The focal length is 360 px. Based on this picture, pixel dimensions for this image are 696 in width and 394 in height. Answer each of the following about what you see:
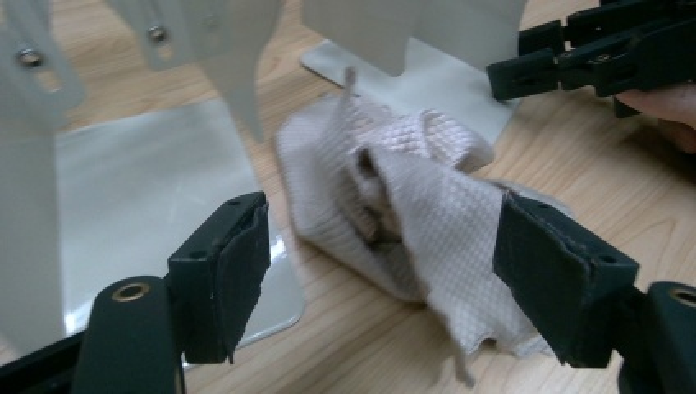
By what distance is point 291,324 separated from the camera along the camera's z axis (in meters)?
0.14

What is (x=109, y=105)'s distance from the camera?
195 millimetres

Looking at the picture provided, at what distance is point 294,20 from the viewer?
0.27m

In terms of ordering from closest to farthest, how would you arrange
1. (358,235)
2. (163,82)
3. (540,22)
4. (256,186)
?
(358,235) < (256,186) < (163,82) < (540,22)

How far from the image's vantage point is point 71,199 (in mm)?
159

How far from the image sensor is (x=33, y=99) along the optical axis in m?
0.16

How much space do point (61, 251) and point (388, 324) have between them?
0.451 ft

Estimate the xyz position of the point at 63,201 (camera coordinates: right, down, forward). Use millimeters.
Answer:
(-128, 2, 159)

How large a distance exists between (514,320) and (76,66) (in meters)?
0.26

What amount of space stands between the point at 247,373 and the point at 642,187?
0.24m

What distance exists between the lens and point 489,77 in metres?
0.23

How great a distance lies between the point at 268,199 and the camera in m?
0.17

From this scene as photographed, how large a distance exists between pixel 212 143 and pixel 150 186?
0.124 ft

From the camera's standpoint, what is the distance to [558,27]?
22.8 centimetres

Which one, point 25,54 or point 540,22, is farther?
point 540,22

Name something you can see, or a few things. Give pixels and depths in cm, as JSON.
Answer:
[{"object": "crumpled cloth", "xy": [411, 215], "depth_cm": 11.9}]

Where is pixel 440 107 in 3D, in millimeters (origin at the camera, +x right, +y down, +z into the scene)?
(59, -58, 229)

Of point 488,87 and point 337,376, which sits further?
point 488,87
